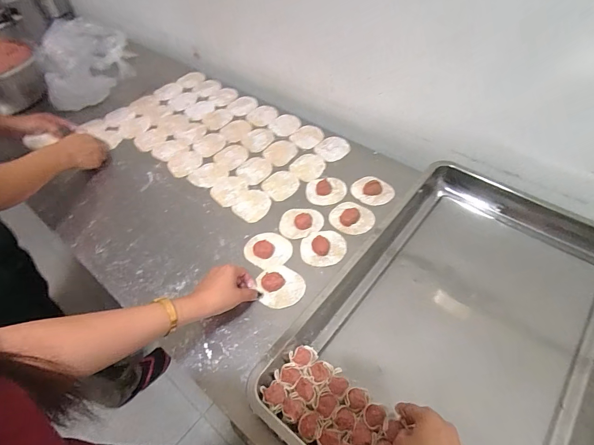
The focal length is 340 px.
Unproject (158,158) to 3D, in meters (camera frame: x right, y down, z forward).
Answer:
(-0.325, -0.151, 0.816)

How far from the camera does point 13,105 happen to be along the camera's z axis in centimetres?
97.8

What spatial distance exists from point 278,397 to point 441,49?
643 mm

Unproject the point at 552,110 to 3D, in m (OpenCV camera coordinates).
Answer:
(0.431, -0.189, 0.577)

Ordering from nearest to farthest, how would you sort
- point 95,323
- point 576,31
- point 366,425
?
point 95,323 → point 366,425 → point 576,31

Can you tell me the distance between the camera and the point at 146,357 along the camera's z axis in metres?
1.25

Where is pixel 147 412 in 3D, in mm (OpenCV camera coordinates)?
(-516, 660, 1200)

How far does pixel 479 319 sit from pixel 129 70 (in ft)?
3.92

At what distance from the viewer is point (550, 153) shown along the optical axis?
0.61 meters

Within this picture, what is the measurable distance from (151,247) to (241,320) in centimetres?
23.4

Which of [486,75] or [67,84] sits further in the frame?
[67,84]

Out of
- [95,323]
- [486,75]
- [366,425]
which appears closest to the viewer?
[95,323]

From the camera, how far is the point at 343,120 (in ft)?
2.82

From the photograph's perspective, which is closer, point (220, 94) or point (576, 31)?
point (576, 31)

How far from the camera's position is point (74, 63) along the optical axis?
106.8 centimetres

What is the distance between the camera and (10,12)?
1.46m

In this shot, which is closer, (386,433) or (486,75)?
(386,433)

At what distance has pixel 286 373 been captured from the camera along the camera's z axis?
47.2 centimetres

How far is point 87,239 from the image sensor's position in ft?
2.25

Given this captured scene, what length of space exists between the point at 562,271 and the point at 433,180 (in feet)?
1.04

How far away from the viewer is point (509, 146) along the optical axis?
0.65 metres

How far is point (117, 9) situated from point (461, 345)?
1.53 m

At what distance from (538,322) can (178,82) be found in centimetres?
108.8
